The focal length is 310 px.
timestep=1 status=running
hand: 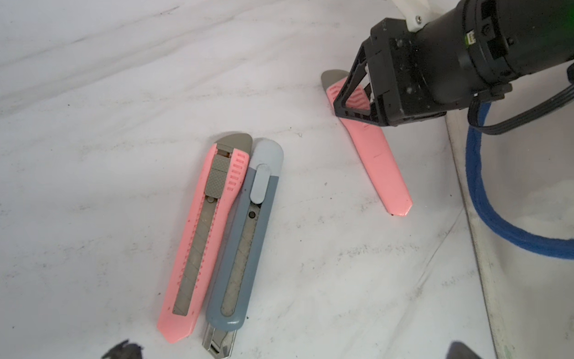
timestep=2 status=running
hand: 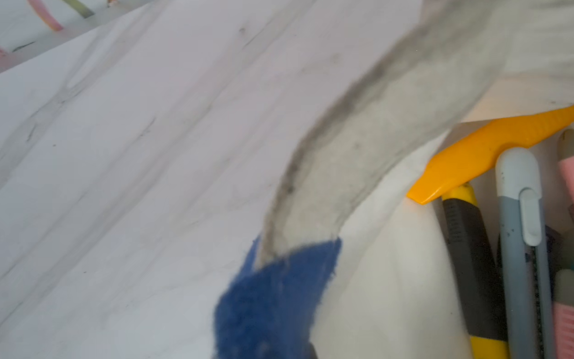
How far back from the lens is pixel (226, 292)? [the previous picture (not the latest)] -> 22.1 centimeters
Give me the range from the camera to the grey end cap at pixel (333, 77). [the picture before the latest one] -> 33.6 centimeters
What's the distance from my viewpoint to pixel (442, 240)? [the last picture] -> 21.1 centimeters
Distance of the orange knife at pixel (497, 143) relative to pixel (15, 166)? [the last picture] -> 42.6 centimeters
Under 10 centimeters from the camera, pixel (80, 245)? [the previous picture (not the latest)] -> no
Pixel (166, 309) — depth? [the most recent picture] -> 25.9 centimeters
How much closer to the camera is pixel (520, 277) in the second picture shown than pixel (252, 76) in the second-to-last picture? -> 13.9 centimeters
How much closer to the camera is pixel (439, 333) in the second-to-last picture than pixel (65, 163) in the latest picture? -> 5.3 centimeters
